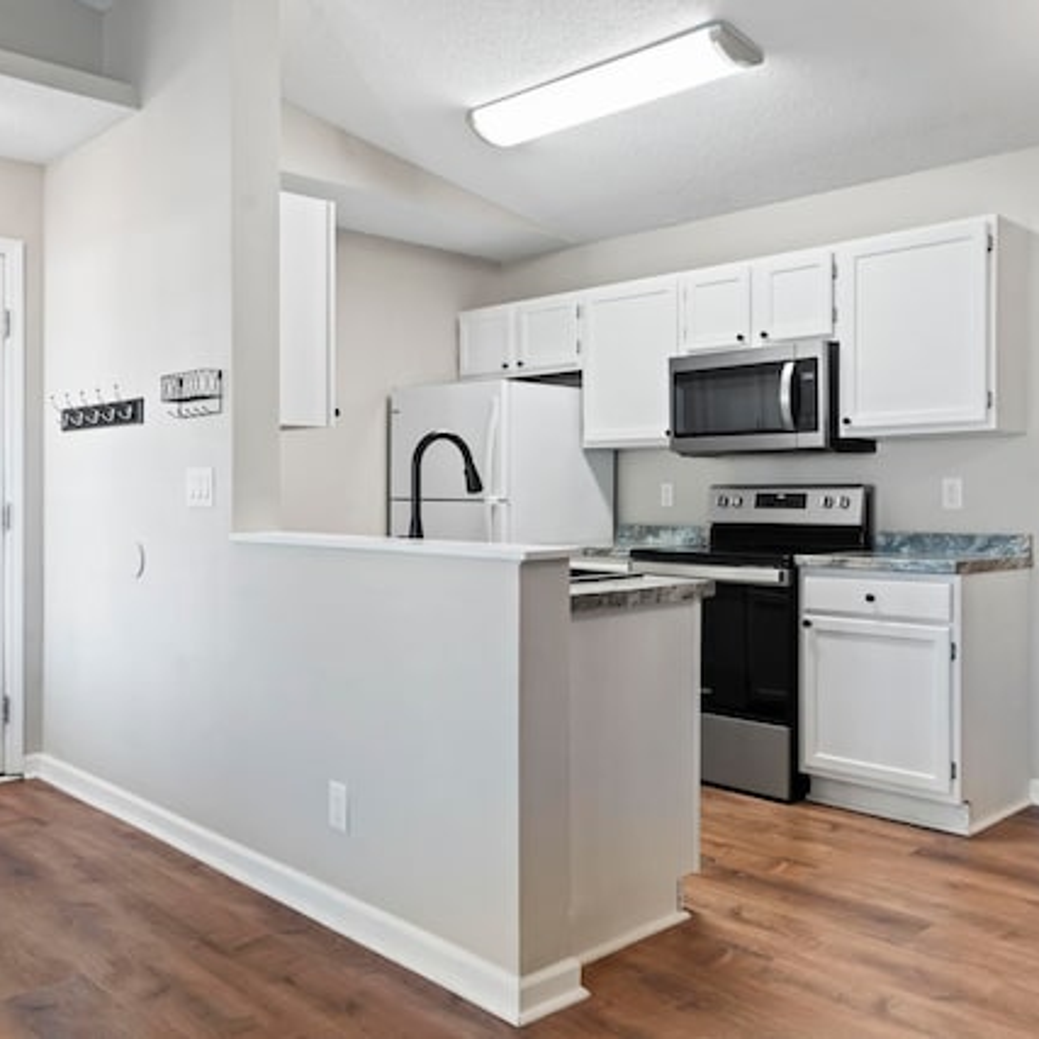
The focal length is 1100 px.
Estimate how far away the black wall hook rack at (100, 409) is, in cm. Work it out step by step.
Endpoints: (56, 413), (145, 404)
True size ≈ 31.4 cm
Apparent size = √((145 - 56)² + (413 - 404)²) = 89 px
Distance = focal length · true size / apparent size = 1100 · 31.4 / 89 = 388.1 cm
